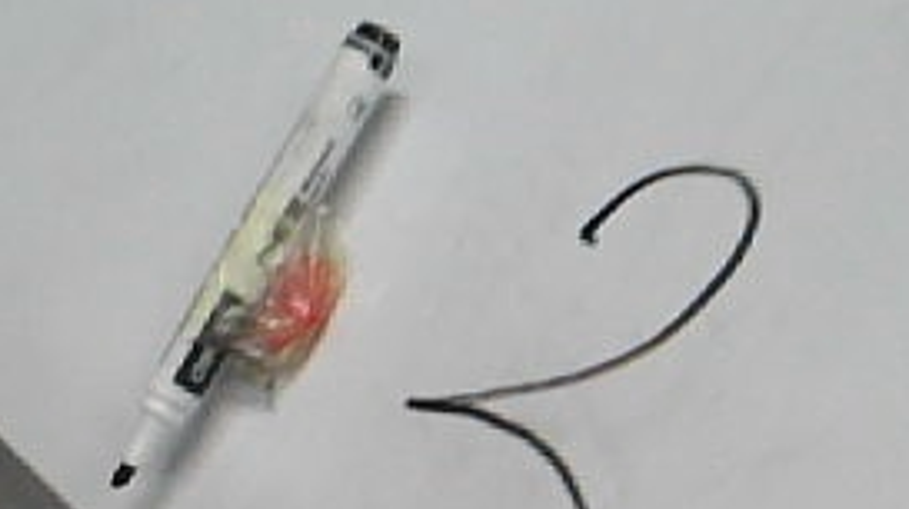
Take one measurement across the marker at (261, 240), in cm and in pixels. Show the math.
Actual span ≈ 14.4 cm
Endpoints: (115, 487), (387, 30)
Span in pixels = √((387 − 115)² + (487 − 30)²) = 532 px
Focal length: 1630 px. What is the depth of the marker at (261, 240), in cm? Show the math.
Distance = focal length × actual span ÷ span in pixels = 1630 × 14.4 ÷ 532 = 44.1 cm
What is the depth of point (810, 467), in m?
0.319
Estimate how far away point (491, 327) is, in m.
0.389
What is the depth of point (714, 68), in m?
0.378
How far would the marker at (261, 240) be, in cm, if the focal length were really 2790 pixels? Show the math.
Distance = focal length × actual span ÷ span in pixels = 2790 × 14.4 ÷ 532 = 75.5 cm
